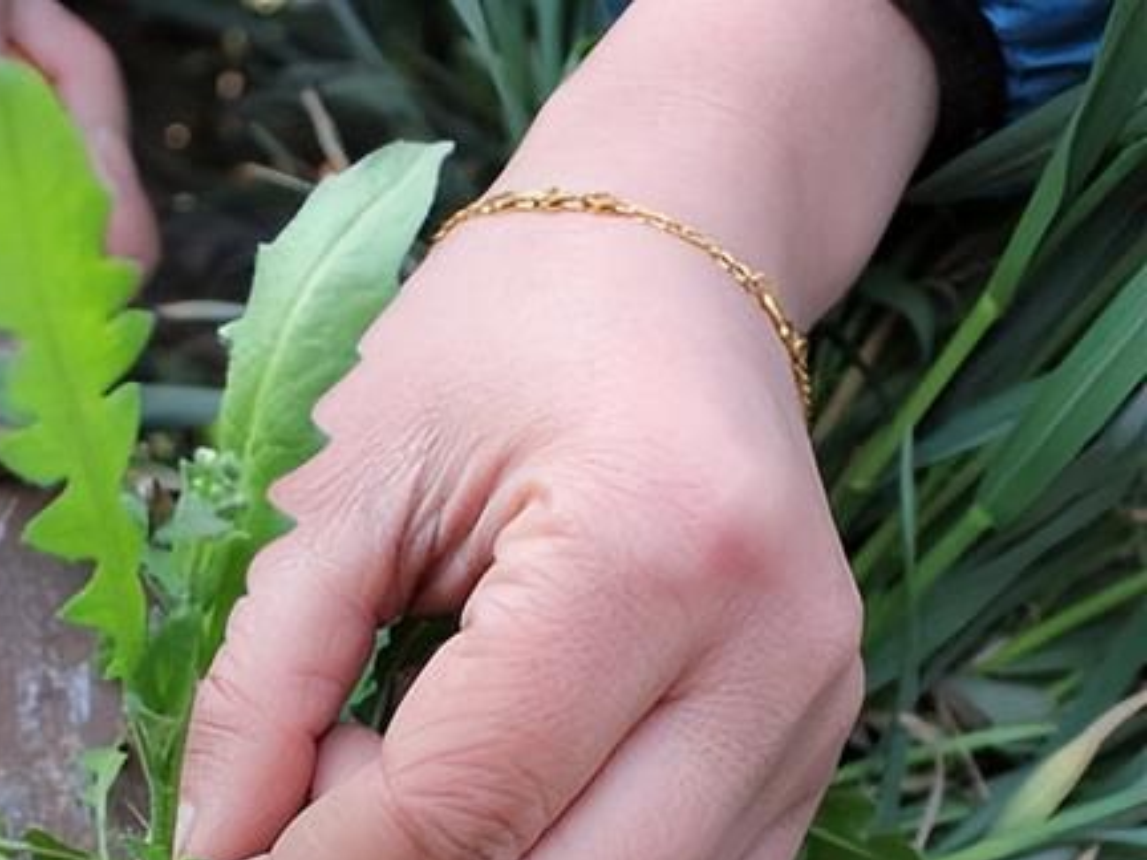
### What is the depth value of the gold chain bracelet located at 670,229? Measure in inches. A rough figure will do. Tell me briefly.
Its depth is about 24 inches.

### Could you check which is nearer to the camera, the point at 638,524 or the point at 707,33? Tell me briefly.
Pretty sure it's the point at 638,524.

### Are the camera and the point at 622,317 more than 10 inches apart? (yes/no)
Yes

### Estimate the distance between the camera and the point at 694,763. Measure in inches. A rough figure will do. Tell me briefly.
It's 23 inches away.

### Could you tell me how far apart the gold chain bracelet located at 670,229 and the point at 638,524 really are? Measure in inches. A rough figure will do. Tell me briefly.
Roughly 3 inches in a straight line.

